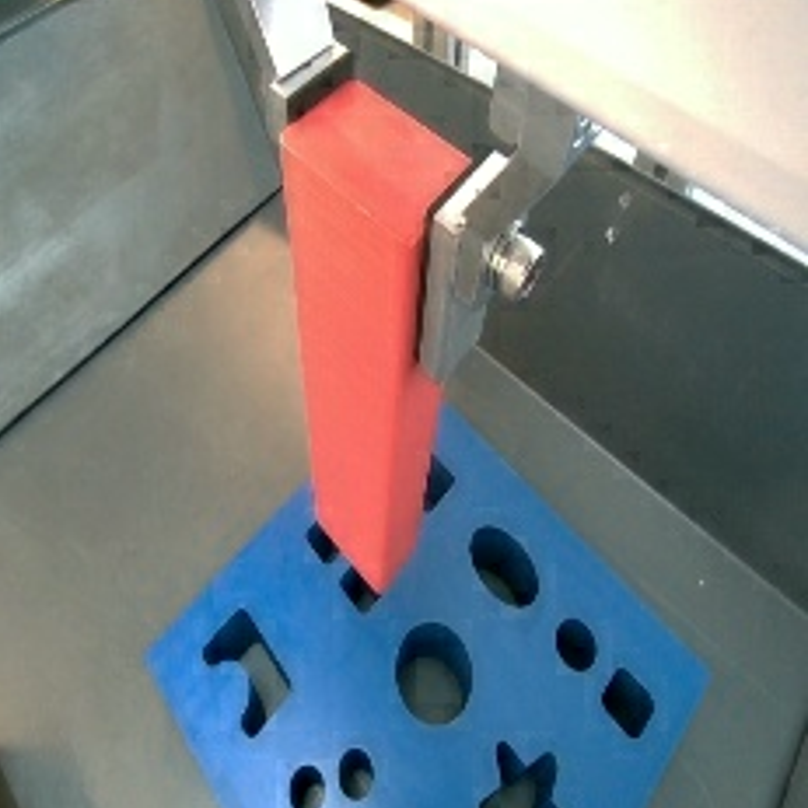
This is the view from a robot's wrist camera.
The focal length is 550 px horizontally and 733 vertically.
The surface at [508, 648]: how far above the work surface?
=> Approximately 47 mm
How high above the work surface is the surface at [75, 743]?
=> Approximately 0 mm
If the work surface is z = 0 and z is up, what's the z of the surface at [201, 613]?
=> Approximately 45 mm
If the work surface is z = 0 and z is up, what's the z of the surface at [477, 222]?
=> Approximately 294 mm
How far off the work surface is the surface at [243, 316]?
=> Approximately 0 mm
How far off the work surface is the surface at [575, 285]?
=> Approximately 78 mm
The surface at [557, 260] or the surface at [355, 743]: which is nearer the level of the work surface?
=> The surface at [355, 743]
